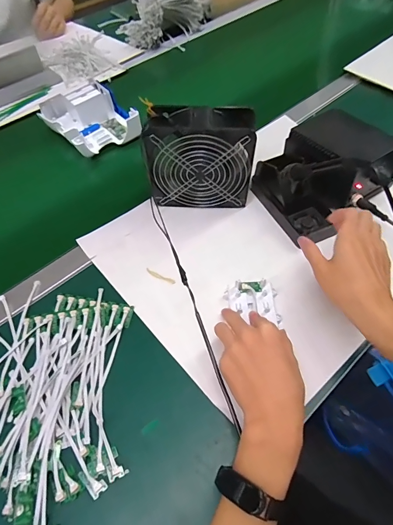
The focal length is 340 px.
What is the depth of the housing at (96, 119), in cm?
67.2
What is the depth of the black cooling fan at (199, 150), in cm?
51.6
